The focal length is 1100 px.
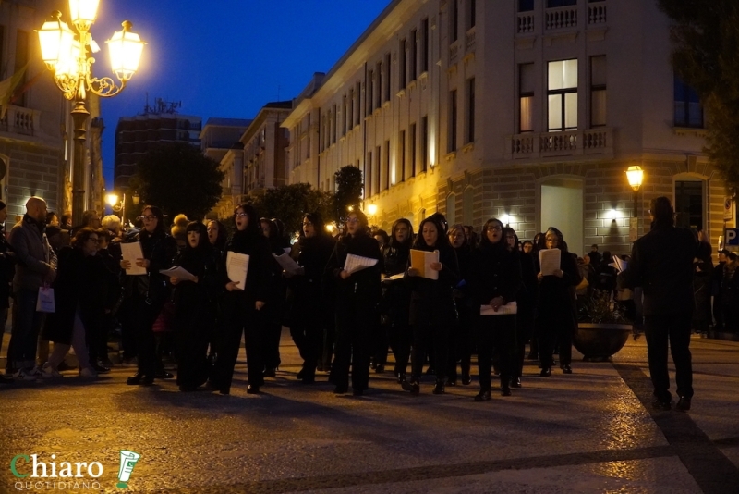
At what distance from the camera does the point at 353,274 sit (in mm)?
11203

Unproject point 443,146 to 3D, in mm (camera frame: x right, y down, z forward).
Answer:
(2644, -3564, 39219)

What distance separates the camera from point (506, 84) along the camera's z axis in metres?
34.6

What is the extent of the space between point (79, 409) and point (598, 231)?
2513cm

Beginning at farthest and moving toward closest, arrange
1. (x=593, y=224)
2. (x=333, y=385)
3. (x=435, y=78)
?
(x=435, y=78)
(x=593, y=224)
(x=333, y=385)

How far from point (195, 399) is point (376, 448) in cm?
342

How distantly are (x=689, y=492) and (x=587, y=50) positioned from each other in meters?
28.6

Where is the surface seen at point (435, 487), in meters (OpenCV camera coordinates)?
(0.38, 1.38, 6.34)

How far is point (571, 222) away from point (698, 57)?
9.45 metres

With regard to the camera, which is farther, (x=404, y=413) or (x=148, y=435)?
(x=404, y=413)

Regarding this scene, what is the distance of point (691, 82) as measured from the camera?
2666 cm

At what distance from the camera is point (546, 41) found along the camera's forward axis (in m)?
34.0

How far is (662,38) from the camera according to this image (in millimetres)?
32625

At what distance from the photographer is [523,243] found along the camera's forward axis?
16250mm

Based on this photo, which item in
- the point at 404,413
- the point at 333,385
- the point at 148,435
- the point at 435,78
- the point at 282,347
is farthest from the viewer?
the point at 435,78

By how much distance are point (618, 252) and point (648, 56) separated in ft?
19.1

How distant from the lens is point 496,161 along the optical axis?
34.6 meters

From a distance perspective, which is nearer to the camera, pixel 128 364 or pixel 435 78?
pixel 128 364

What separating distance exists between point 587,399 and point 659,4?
19472 millimetres

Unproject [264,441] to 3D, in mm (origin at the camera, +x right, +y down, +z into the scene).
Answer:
(-753, 1397, 7922)

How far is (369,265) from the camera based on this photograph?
11156mm

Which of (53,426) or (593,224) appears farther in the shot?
(593,224)

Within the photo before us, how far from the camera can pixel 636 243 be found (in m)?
10.4
